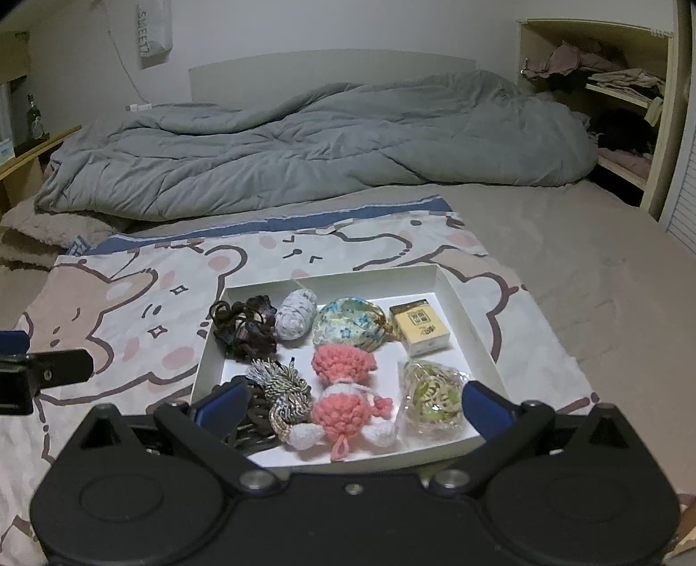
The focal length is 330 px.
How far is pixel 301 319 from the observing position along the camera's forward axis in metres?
0.419

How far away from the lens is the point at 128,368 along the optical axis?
390 mm

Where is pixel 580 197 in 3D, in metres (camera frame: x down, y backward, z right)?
(-0.270, -0.804, 0.701)

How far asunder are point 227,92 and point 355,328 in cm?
116.3

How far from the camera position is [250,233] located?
64.6 centimetres

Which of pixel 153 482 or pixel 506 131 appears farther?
pixel 506 131

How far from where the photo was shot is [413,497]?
0.048 m

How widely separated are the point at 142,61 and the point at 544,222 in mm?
1526

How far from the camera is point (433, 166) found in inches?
33.35

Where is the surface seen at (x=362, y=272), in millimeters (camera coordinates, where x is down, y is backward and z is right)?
(-14, -471, 20)

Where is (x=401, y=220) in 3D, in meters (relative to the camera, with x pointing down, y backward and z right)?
(-0.128, -0.660, 0.107)

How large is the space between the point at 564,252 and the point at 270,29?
1240 mm

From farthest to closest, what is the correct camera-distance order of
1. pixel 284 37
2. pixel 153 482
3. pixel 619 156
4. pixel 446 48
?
pixel 446 48 → pixel 284 37 → pixel 619 156 → pixel 153 482

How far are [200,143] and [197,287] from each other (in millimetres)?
601

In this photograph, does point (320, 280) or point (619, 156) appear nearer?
point (320, 280)

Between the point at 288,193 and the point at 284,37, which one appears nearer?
the point at 288,193

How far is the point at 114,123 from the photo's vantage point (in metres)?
0.826

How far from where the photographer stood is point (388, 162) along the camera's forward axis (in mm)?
838

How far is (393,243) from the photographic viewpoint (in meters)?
0.611

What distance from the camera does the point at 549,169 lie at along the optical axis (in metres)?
0.852

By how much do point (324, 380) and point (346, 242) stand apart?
332 mm

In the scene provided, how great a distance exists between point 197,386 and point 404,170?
2.433ft

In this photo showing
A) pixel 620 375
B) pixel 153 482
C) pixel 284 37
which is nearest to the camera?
pixel 153 482
